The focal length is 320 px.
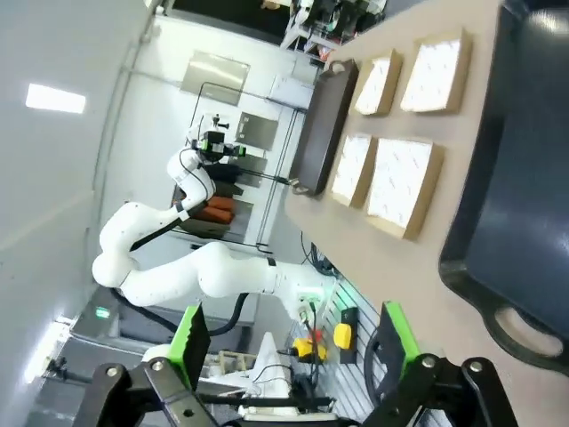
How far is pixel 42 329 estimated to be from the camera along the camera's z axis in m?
2.532

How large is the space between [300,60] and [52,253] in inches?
161.17

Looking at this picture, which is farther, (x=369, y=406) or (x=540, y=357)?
(x=369, y=406)

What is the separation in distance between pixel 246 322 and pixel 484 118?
4.948 m

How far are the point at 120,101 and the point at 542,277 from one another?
464.2 centimetres

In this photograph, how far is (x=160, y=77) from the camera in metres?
3.943

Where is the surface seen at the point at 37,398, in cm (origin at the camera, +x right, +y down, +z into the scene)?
(-243.2, 173.4, 213.8)

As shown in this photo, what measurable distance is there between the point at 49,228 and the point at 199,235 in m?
2.127

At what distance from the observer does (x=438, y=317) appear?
35.7 centimetres

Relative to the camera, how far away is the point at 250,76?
13.897ft

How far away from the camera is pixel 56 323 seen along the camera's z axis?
289.3cm

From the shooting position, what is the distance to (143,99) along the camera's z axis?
155.12 inches

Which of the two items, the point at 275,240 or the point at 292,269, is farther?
the point at 275,240

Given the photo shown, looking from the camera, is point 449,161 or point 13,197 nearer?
point 449,161

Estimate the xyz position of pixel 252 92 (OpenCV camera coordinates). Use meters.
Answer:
(-0.468, -1.817, 4.281)

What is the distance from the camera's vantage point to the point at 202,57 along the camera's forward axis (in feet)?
13.236

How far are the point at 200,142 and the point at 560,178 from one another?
33.54 inches

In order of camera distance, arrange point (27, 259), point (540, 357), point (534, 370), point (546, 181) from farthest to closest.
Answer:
1. point (27, 259)
2. point (546, 181)
3. point (534, 370)
4. point (540, 357)

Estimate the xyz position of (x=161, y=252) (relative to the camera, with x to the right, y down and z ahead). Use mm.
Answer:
(-1766, 438, 4363)

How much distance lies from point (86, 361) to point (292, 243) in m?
2.717

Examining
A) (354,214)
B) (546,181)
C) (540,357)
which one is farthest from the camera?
(354,214)

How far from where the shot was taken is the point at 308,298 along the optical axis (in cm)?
96.8

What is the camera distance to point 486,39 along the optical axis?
342 millimetres
